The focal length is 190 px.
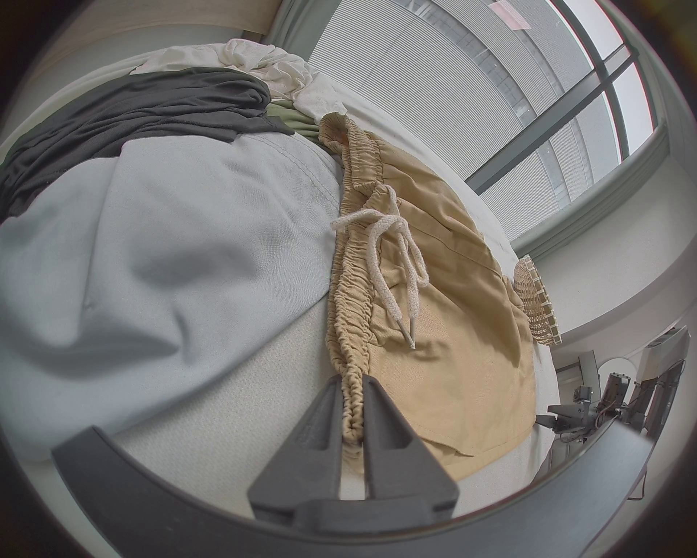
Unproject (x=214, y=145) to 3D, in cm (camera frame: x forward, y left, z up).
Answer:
(8.4, 8.2, 8.2)

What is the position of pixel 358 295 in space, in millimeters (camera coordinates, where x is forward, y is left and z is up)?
(109, -6, -9)

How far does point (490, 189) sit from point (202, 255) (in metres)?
1.620

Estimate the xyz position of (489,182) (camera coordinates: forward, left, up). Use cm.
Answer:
(102.7, -99.1, 67.8)

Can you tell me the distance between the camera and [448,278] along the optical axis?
0.177m

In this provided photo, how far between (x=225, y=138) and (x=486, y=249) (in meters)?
0.242

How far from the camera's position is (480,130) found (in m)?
0.842

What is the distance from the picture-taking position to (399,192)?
0.160 metres

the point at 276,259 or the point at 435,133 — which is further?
the point at 435,133

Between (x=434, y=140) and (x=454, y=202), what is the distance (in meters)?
1.208

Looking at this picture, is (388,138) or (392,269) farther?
(388,138)

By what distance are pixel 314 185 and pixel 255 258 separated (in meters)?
0.080

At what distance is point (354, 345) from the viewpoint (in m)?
0.090

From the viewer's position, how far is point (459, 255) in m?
0.170

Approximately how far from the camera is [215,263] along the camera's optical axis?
0.069 metres

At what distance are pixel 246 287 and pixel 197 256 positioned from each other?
26 mm

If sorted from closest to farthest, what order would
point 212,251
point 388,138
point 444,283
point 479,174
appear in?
point 212,251 < point 444,283 < point 388,138 < point 479,174

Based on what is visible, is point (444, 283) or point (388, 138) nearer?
point (444, 283)

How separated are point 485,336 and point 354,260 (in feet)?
0.638

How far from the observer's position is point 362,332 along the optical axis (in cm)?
9.9

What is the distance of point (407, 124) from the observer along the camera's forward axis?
2.931 feet

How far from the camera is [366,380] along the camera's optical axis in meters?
0.077

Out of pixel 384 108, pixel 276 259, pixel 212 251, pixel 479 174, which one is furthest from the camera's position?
pixel 479 174
